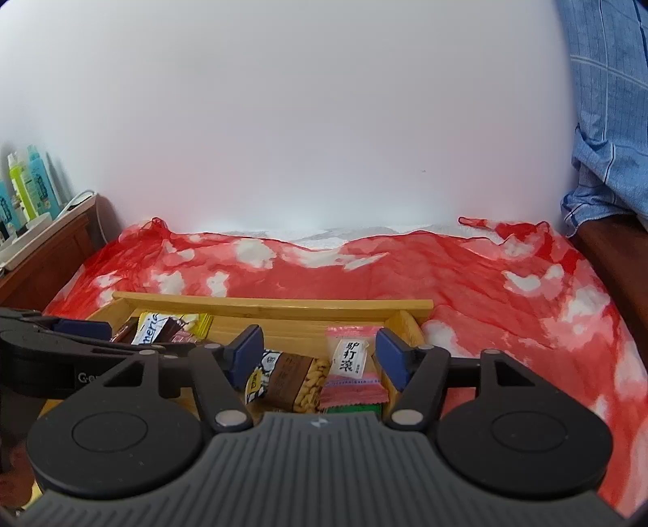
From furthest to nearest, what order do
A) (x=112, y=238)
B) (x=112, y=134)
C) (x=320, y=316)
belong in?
(x=112, y=238), (x=112, y=134), (x=320, y=316)

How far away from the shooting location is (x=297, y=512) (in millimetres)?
33

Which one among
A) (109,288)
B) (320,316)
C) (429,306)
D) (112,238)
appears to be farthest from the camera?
(112,238)

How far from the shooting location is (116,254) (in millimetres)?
540

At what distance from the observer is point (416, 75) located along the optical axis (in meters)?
0.35

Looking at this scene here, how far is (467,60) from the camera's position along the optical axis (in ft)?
1.04

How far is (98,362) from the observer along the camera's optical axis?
0.09m

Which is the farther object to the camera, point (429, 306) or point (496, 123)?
point (496, 123)

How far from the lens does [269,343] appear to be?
0.26 metres

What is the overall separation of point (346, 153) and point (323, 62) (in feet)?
0.48

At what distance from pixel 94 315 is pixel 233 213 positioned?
318mm

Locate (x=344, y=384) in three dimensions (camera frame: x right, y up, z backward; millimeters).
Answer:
(16, -85, -190)

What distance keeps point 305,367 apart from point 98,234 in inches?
26.24

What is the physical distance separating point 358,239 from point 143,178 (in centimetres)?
45.6

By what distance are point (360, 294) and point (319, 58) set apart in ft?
1.08

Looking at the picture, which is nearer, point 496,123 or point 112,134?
point 496,123

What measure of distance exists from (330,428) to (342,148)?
0.43m

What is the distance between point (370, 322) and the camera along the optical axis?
0.860ft

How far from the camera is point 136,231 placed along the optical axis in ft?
1.88

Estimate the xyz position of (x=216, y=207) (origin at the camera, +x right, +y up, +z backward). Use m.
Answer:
(-0.197, 0.094, -0.542)

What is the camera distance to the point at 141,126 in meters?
0.47

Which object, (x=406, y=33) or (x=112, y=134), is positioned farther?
(x=112, y=134)

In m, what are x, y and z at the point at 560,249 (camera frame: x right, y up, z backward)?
(0.343, 0.012, -0.331)
